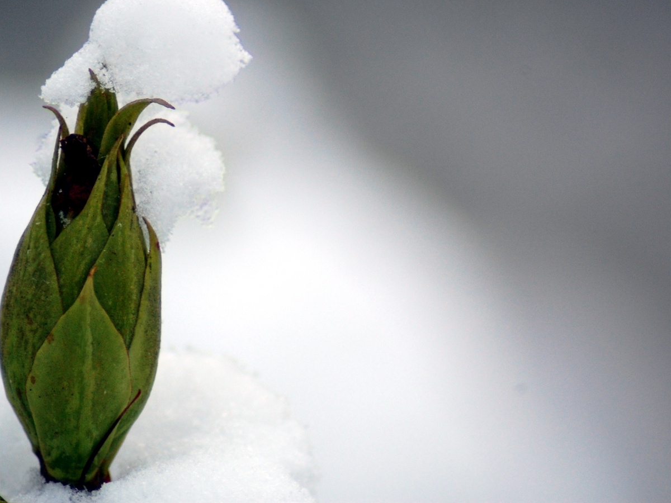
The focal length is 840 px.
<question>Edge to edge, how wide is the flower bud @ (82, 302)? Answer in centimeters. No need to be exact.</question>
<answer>About 1 cm.</answer>
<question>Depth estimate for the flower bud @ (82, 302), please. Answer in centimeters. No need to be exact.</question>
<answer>About 6 cm.</answer>
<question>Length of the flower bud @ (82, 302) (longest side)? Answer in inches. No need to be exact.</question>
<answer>About 1 in.</answer>
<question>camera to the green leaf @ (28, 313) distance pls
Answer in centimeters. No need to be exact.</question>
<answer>About 6 cm.</answer>
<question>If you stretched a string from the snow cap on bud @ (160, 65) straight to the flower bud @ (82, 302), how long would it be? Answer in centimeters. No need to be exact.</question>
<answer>About 2 cm.</answer>
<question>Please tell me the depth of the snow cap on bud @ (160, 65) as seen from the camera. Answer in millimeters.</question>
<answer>About 62 mm.</answer>
